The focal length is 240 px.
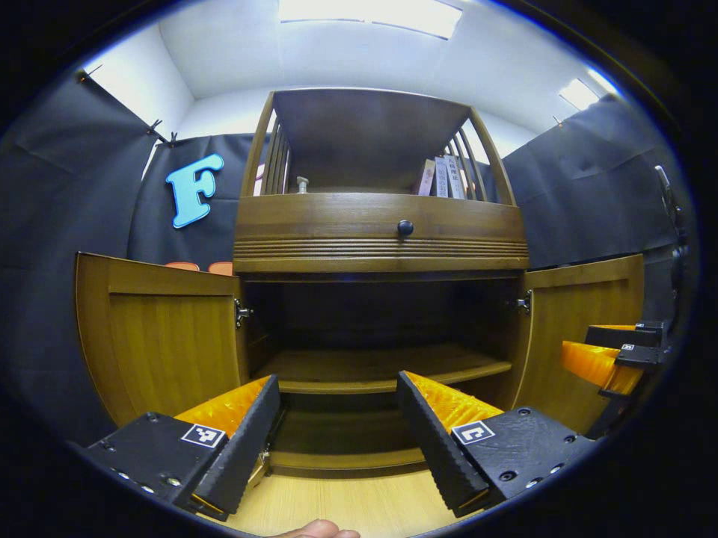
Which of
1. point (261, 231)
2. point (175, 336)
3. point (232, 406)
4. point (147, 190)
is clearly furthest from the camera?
point (147, 190)

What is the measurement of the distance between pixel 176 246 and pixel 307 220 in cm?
61.2

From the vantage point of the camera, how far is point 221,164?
0.737 meters

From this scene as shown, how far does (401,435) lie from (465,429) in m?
0.632

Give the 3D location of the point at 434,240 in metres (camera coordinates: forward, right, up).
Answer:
(0.361, 0.118, 0.050)

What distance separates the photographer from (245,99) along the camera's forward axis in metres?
1.022

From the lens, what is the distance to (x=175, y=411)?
0.155 meters

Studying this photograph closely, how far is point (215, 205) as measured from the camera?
0.706 meters

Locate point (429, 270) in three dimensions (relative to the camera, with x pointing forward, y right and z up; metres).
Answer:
(0.349, 0.107, -0.003)

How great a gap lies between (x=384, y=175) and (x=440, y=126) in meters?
0.292

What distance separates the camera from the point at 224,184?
2.391 feet

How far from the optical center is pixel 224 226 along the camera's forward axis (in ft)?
2.313

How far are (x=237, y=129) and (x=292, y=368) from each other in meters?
1.341

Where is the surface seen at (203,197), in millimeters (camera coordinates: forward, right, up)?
(691, -550, 295)

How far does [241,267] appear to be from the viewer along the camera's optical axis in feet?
1.039

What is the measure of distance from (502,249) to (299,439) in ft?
2.307

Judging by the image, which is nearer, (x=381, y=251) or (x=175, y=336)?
(x=175, y=336)

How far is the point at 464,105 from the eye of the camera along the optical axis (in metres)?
0.504

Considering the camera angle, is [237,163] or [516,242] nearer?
[516,242]

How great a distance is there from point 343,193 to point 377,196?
54 mm

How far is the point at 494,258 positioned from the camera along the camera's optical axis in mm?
362

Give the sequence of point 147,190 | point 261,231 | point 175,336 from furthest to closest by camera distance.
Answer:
point 147,190 > point 261,231 > point 175,336

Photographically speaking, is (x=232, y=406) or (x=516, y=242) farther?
(x=516, y=242)
